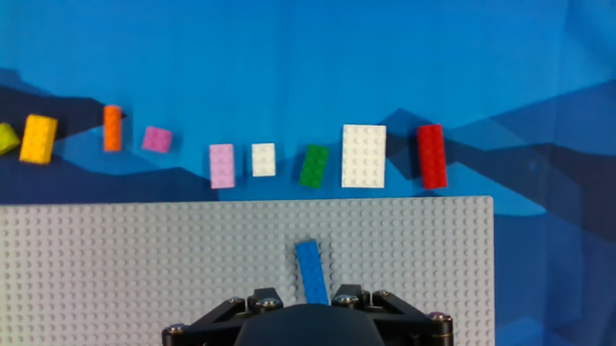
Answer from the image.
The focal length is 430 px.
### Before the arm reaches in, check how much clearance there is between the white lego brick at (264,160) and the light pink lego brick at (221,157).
1.4 centimeters

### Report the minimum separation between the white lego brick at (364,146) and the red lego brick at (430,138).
2.3 centimeters

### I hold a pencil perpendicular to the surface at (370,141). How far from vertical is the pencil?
2°

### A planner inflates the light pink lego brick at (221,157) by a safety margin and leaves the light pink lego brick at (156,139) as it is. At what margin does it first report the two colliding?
2.9 centimeters

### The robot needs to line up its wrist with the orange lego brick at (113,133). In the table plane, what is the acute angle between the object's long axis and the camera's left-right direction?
87°

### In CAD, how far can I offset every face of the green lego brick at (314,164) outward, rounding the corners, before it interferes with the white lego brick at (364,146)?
1.2 centimeters

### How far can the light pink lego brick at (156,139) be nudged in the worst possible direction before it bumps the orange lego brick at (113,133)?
1.6 centimeters

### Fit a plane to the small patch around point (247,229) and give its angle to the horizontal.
2°

